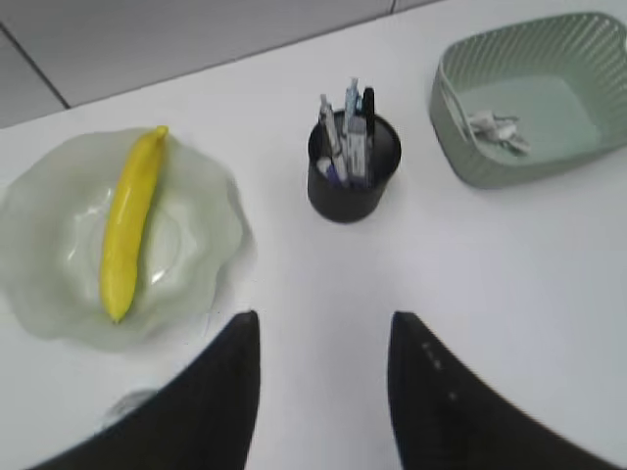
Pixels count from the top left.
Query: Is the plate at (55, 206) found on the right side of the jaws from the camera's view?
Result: No.
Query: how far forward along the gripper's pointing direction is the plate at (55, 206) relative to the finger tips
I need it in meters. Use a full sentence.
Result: Along where the gripper points, the separation between its tips and the plate at (55, 206) is 0.335 m.
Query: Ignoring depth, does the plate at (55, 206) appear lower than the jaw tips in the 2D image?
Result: No.
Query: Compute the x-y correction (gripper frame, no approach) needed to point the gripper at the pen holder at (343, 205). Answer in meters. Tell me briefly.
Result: Move the gripper 0.022 m right and 0.074 m down.
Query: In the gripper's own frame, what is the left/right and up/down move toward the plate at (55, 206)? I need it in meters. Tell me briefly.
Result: Shift 0.252 m left and 0.082 m down.
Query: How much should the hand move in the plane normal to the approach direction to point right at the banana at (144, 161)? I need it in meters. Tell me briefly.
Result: Move 0.160 m left and 0.036 m down.
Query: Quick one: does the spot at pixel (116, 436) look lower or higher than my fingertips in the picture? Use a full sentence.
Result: In the picture, the spot at pixel (116, 436) appears lower than the fingertips.
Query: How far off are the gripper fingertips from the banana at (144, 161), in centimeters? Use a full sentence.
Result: Measured at the fingertips, my distance to the banana at (144, 161) is 36.9 cm.
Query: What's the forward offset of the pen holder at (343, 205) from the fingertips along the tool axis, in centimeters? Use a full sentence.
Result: For the fingertips to be even with the pen holder at (343, 205), the arm must advance 31.8 cm.
